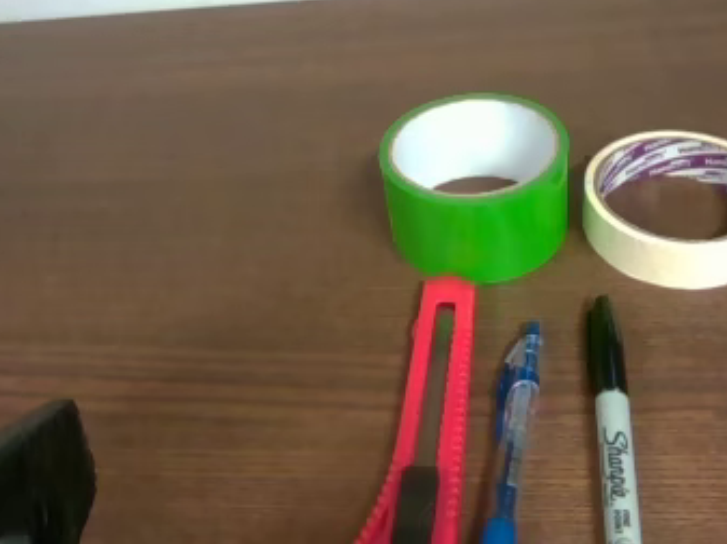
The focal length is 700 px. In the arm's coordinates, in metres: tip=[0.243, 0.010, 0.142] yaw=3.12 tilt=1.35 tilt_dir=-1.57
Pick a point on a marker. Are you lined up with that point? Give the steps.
Marker: pixel (605, 342)
Going straight down, the gripper lands: below the picture
Error right in the picture ~ 0.056 m
Error up in the picture ~ 0.133 m
Picture right, in the arm's axes = (cos(yaw), sin(yaw)) = (cos(3.12), sin(3.12)) = (-1.000, 0.022)
Picture up, in the arm's axes = (-sin(yaw), cos(yaw)) = (-0.022, -1.000)
Move = error right * picture right + error up * picture up = 0.056 * (-1.000, 0.022) + 0.133 * (-0.022, -1.000) = (-0.059, -0.132) m
New position = tip + move = (0.243, 0.010) + (-0.059, -0.132) = (0.184, -0.122) m
Length of the move = sqrt((-0.059)**2 + (-0.132)**2) = 0.145 m
Lined up (within 0.02 m)? 0.145 >= 0.02, so no
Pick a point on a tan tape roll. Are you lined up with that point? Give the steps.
Tan tape roll: pixel (674, 264)
Going straight down, the gripper lands: below the picture
Error right in the picture ~ 0.093 m
Error up in the picture ~ 0.170 m
Picture right, in the arm's axes = (cos(yaw), sin(yaw)) = (cos(3.12), sin(3.12)) = (-1.000, 0.022)
Picture up, in the arm's axes = (-sin(yaw), cos(yaw)) = (-0.022, -1.000)
Move = error right * picture right + error up * picture up = 0.093 * (-1.000, 0.022) + 0.170 * (-0.022, -1.000) = (-0.097, -0.168) m
New position = tip + move = (0.243, 0.010) + (-0.097, -0.168) = (0.146, -0.158) m
Length of the move = sqrt((-0.097)**2 + (-0.168)**2) = 0.194 m
Lined up (within 0.02 m)? 0.194 >= 0.02, so no
